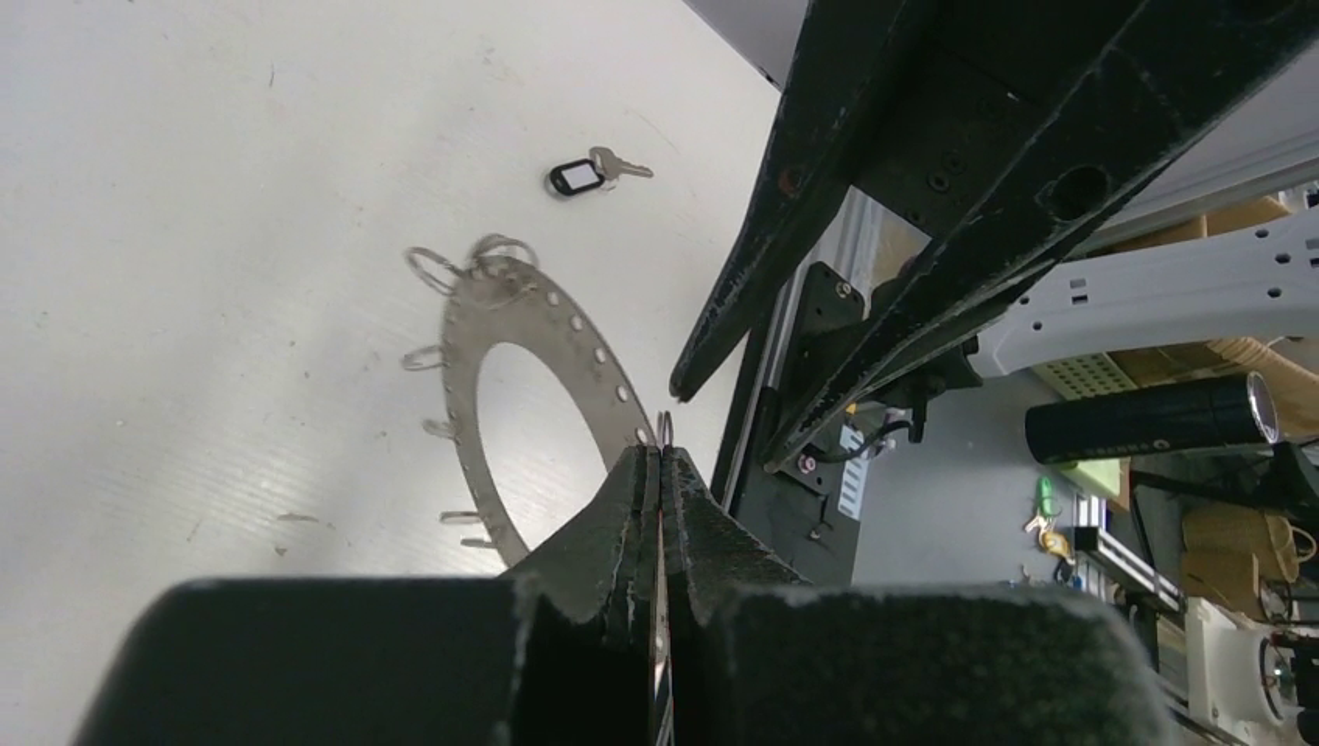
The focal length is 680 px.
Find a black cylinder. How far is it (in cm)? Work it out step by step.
Position in the image: (1210, 412)
Edge pixels: (1146, 388), (1155, 453)
Size in the image = sqrt((1155 - 1146)**2 + (453 - 388)**2) = 66 px
Physical size ~ 6.7 cm
Distance = focal length * physical size / size in the image = 680 * 6.7 / 66 = 69.0 cm
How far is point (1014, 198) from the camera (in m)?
0.119
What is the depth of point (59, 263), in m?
0.288
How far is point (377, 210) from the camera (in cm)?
37.5
